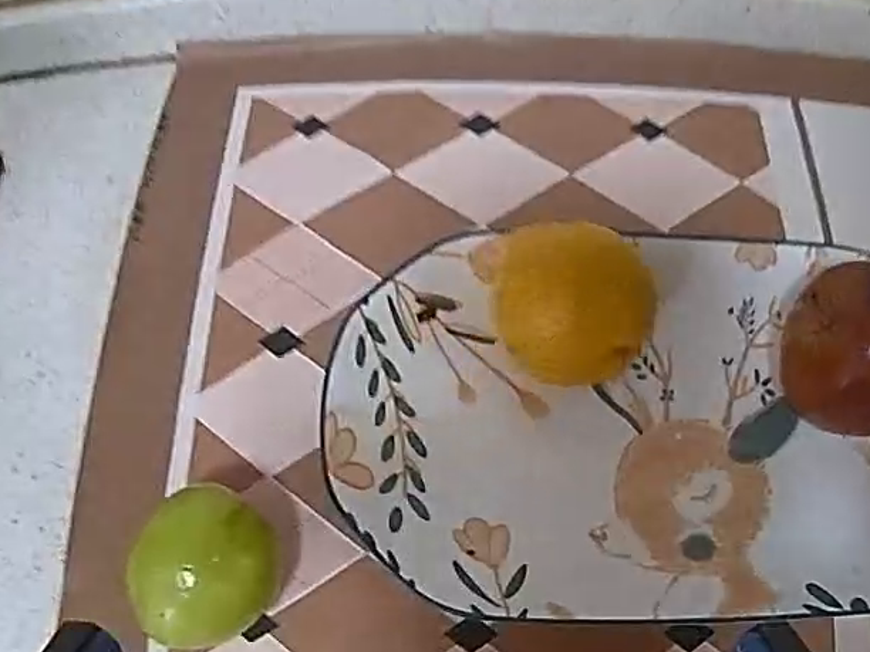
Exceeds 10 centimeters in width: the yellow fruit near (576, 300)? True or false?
False.

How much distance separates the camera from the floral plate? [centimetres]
33.1

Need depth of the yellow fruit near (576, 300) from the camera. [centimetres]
30.4

